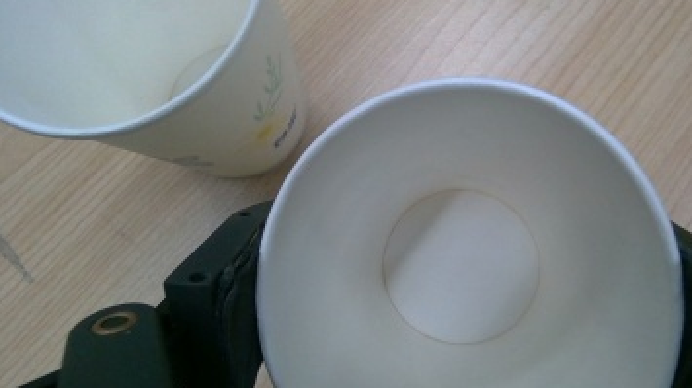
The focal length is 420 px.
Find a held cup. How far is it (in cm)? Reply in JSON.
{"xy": [468, 279], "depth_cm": 13.3}
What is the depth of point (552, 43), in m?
0.167
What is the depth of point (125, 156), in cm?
16.4
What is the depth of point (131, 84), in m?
0.143
